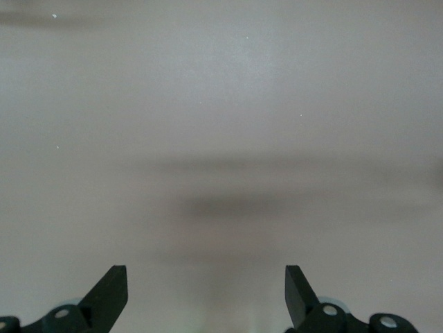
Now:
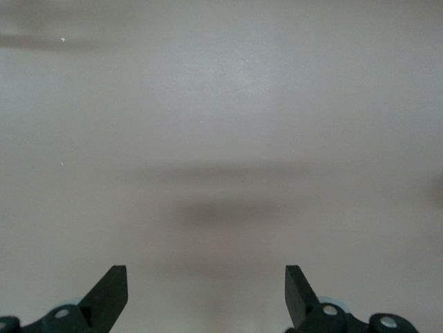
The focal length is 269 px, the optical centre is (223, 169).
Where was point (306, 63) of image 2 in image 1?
[309, 40]
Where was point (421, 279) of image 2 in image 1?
[425, 265]
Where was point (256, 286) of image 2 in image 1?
[257, 272]
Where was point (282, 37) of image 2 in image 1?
[284, 11]
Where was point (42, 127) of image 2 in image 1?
[36, 109]
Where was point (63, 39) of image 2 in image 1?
[54, 16]
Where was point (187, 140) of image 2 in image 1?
[185, 122]
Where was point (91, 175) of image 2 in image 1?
[88, 159]
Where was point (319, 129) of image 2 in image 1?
[322, 110]
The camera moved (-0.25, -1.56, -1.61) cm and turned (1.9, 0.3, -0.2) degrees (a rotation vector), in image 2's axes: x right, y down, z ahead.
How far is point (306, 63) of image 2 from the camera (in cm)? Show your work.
Same point in image 1: (309, 40)
Lens distortion: small
Without the rotation = (309, 40) rotated by (-1.9, -0.3, 0.2) degrees = (307, 51)
Parallax in y = 51 − 63 = -12 px
Pixels from centre = 51 − 169 = -118 px
Depth = (focal length × move down − pixels from centre × move ahead) ÷ parallax = (269 × (-1.56) − (-118) × (-1.61)) ÷ (-12) = (-419.64 − 189.98) ÷ (-12) = -609.62 ÷ (-12) = 50.8 cm
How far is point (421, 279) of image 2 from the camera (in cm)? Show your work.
Same point in image 1: (425, 265)
Lens distortion: small
Without the rotation = (425, 265) rotated by (-1.9, -0.3, 0.2) degrees = (425, 275)
Parallax in x = 425 − 421 = 4 px, too small to triangulate
Estimated depth ≈ 60.3 cm
